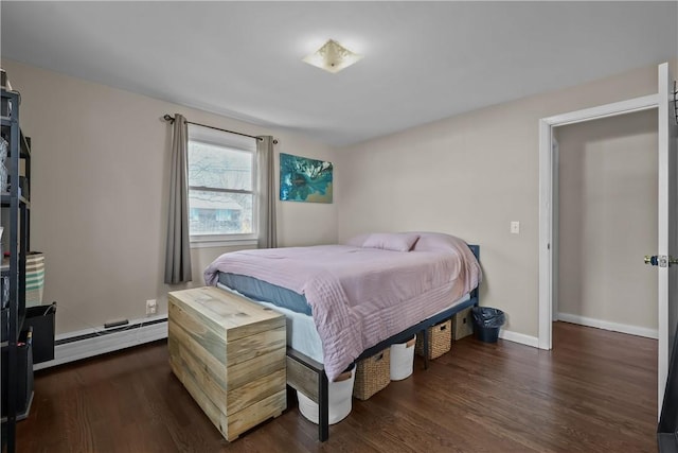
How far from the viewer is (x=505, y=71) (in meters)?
2.33

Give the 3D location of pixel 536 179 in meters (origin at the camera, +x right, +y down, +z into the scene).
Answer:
(1.75, -0.41, 2.73)

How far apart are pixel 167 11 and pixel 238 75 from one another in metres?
0.75

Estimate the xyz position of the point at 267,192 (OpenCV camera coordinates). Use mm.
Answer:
(-834, -395, 3594)

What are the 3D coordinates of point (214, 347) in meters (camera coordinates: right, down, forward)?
(-0.66, 0.64, 1.64)

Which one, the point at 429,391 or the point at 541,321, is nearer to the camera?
the point at 429,391

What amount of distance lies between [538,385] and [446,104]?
2433 millimetres

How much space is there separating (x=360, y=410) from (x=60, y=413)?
174 centimetres

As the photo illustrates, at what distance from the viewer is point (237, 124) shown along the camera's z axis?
135 inches

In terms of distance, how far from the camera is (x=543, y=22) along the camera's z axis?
176 centimetres

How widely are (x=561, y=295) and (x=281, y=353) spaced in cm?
330

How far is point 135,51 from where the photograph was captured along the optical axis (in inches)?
81.4

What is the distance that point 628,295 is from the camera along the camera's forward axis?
9.89 ft

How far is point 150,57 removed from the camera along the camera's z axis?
2146 millimetres

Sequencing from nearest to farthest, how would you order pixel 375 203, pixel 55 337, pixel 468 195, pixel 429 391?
pixel 429 391 < pixel 55 337 < pixel 468 195 < pixel 375 203

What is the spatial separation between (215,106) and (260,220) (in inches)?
50.1

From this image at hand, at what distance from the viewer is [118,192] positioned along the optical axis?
2674 mm

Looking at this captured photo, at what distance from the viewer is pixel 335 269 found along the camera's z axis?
6.08 feet

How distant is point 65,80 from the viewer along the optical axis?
7.90 ft

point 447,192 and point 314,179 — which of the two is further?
point 314,179

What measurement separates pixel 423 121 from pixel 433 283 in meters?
1.93

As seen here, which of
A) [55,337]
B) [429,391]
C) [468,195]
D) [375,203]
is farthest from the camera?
[375,203]

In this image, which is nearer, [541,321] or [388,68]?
[388,68]
